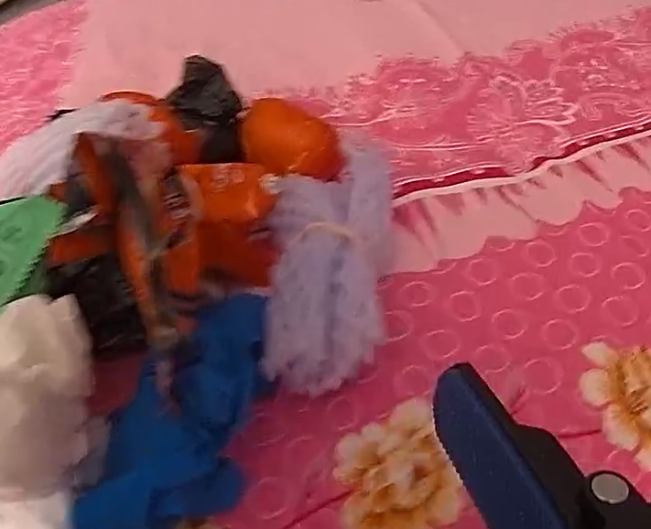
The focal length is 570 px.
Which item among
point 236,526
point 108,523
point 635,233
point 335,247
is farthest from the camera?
point 635,233

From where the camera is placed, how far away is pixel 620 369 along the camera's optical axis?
7.37 inches

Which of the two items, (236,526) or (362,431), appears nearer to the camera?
(236,526)

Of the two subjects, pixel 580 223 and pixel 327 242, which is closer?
pixel 327 242

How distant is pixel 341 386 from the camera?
0.676 ft

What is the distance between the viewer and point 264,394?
208 millimetres

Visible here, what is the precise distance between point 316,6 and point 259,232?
0.29 metres

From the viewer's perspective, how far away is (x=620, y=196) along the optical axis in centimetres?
25.5

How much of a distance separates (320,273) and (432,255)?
0.07 m

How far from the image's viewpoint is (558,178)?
0.894 ft

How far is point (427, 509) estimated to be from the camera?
0.17 m

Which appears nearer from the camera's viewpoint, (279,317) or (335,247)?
(279,317)

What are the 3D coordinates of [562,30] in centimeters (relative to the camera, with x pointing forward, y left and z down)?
(37.8, -19.0, -16.9)

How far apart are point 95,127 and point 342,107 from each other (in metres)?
0.18

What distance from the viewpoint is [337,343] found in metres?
0.19

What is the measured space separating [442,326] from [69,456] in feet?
0.47

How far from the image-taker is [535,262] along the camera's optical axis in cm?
23.5

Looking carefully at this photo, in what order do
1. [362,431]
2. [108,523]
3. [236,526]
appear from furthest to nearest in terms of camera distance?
[362,431]
[236,526]
[108,523]

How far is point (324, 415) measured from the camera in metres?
0.20

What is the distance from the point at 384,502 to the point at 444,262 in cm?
11.1

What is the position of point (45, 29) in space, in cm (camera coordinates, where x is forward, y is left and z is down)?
(51.0, 29.3, -25.1)

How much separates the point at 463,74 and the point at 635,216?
160 millimetres

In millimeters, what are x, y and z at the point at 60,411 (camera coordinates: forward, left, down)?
(138, 70, 42)
